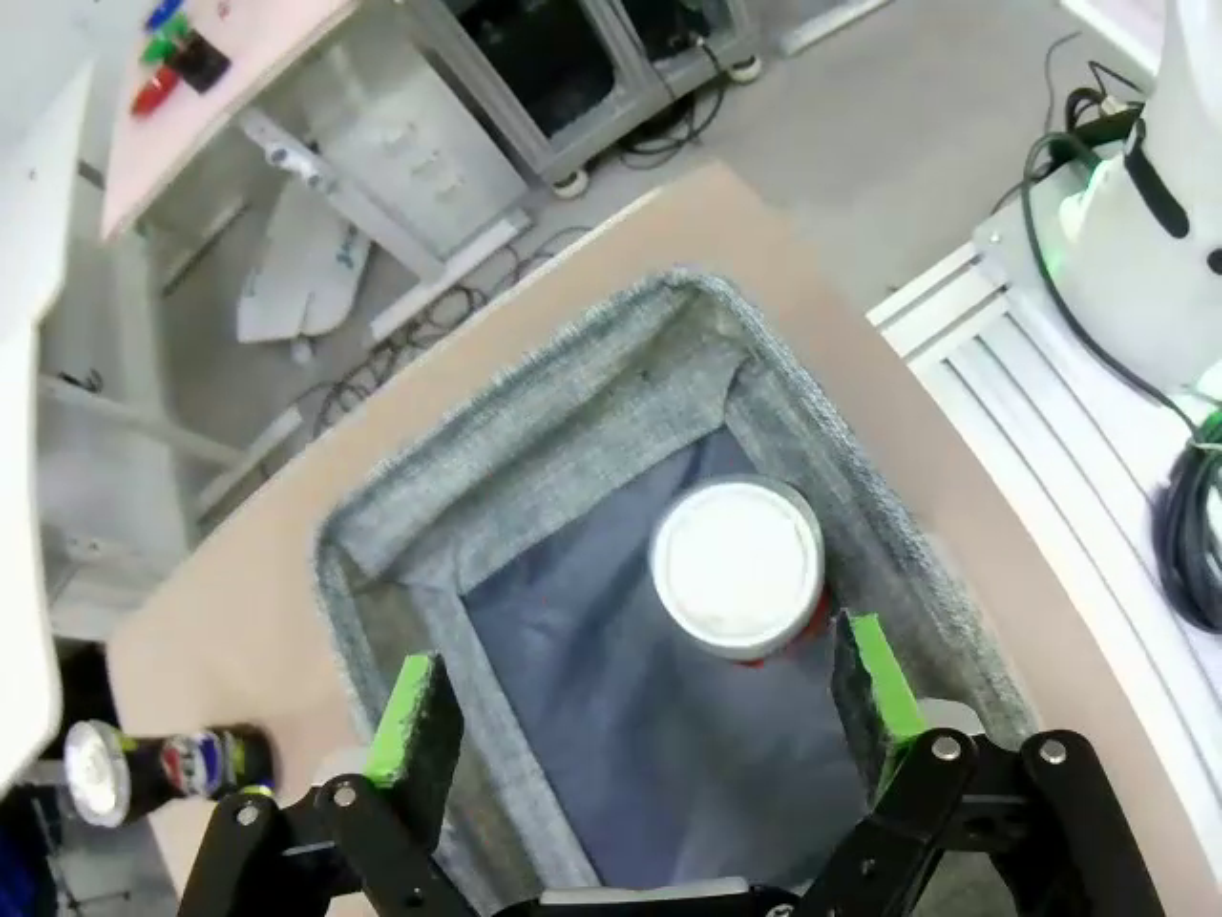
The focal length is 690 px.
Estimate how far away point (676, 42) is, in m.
1.28
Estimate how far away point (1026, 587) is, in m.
0.26
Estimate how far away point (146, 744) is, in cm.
28.8
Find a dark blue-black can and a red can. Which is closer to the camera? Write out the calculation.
Dark blue-black can: at (182, 763), depth: about 30.3 cm
Red can: at (736, 566), depth: about 18.6 cm
Depths: 18.6 < 30.3
Answer: red can
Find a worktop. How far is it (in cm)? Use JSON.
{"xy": [231, 612], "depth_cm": 40.9}
